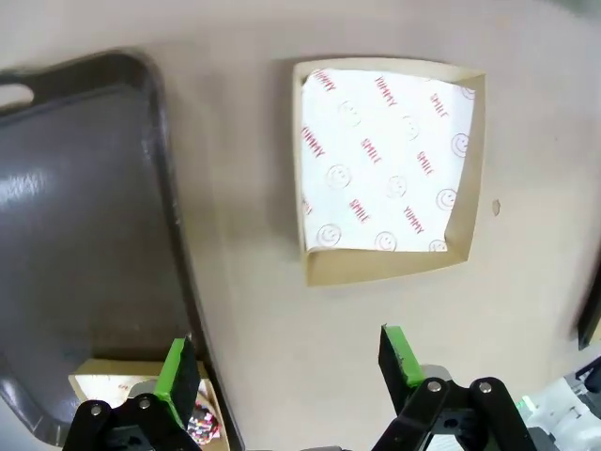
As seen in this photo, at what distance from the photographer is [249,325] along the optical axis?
0.885 ft

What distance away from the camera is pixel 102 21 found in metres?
0.16

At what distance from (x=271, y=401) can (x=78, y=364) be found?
196 millimetres

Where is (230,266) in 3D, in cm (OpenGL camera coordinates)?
(-5.1, -2.7, -24.6)

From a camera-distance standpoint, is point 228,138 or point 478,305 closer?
point 228,138

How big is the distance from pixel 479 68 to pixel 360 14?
10.1 centimetres

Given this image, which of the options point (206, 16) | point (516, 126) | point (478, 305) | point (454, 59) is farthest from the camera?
point (478, 305)

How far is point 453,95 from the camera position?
214 millimetres

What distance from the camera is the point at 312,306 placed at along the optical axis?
271mm

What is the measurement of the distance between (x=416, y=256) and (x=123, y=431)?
0.23 metres

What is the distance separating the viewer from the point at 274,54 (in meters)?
0.19

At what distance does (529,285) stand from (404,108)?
249 millimetres

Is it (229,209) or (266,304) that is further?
(266,304)

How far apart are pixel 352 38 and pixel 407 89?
0.167 ft

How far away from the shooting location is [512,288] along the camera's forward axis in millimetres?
308

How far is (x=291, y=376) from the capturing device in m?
0.30

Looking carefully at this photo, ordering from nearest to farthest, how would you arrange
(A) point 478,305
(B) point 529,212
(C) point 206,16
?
(C) point 206,16 < (B) point 529,212 < (A) point 478,305

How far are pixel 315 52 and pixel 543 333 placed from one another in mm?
435

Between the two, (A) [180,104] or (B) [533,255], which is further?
(B) [533,255]

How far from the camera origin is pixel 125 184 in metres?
0.21

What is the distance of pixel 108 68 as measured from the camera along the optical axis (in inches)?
6.53

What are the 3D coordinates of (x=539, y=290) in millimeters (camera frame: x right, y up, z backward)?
(277, -70, -320)

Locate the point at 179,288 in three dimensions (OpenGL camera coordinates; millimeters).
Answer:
(-90, -44, -243)
